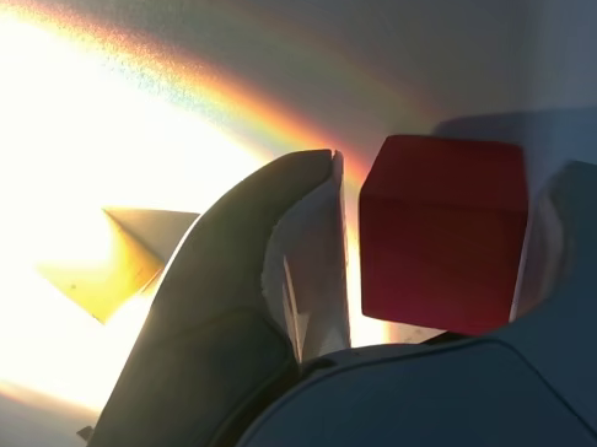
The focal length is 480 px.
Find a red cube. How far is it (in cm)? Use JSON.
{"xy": [444, 232], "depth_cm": 10.9}
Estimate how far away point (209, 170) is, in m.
0.17
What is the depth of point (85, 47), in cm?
16.1
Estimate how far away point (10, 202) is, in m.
0.21
